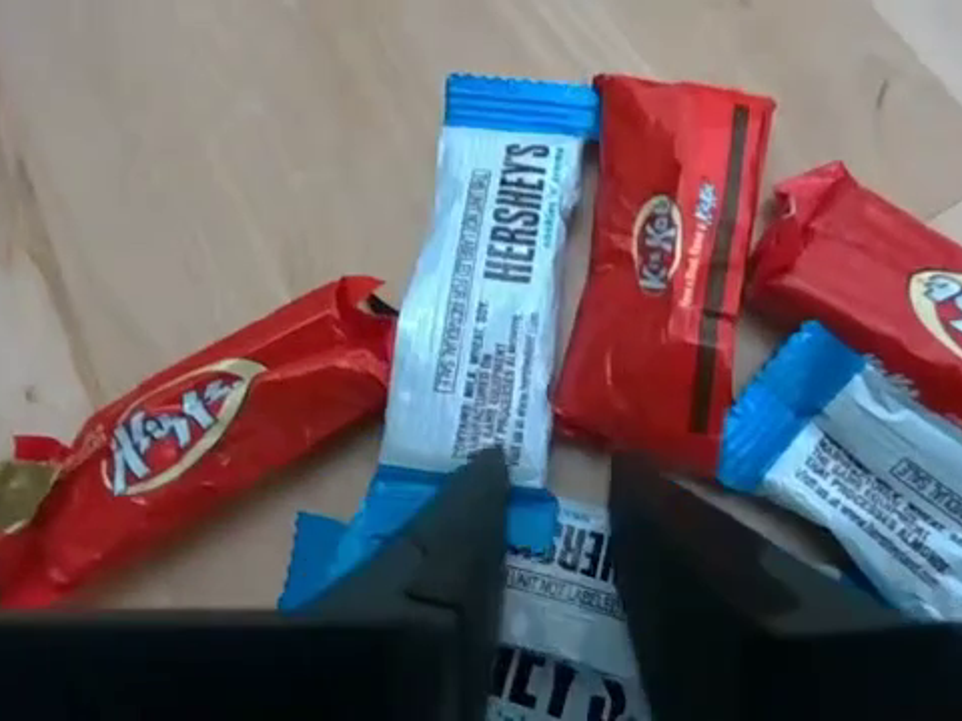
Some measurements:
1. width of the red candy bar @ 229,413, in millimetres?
27 millimetres
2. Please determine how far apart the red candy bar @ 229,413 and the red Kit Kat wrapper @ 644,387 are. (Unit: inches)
2.9 inches
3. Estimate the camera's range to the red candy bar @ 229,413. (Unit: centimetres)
11.5 centimetres
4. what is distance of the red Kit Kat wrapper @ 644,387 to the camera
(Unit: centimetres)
10.8 centimetres
